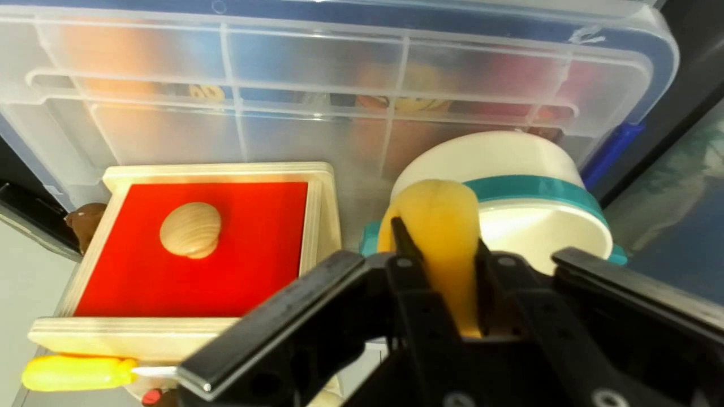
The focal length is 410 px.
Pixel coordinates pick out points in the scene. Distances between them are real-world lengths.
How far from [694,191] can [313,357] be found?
0.310 metres

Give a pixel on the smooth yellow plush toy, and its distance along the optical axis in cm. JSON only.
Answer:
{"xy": [438, 210], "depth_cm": 14.8}

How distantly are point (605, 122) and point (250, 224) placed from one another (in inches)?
8.48

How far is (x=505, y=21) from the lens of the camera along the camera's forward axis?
0.639 ft

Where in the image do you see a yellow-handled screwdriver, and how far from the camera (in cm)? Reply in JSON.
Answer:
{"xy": [80, 373], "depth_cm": 21.7}

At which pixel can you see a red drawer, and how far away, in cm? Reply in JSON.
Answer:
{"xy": [243, 249], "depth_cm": 23.4}

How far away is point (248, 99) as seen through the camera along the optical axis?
22.8 centimetres

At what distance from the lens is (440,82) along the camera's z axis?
21.9 centimetres

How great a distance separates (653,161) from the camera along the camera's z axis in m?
0.314

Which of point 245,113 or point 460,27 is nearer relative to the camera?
point 460,27

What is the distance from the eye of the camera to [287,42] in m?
0.200

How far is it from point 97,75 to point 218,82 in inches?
2.40

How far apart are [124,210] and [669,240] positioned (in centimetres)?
37.5

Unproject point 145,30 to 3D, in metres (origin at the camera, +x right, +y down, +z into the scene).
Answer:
(-0.101, -0.081, 0.194)

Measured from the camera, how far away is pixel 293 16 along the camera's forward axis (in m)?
0.191

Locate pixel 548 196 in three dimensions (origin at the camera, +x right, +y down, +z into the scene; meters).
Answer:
(0.098, -0.004, 0.216)

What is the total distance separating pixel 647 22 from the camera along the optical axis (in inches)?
8.05

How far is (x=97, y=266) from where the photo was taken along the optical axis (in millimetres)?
232

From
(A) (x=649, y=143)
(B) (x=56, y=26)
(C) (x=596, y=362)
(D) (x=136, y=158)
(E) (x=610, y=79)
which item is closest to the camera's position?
(C) (x=596, y=362)

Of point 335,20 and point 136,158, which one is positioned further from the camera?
point 136,158
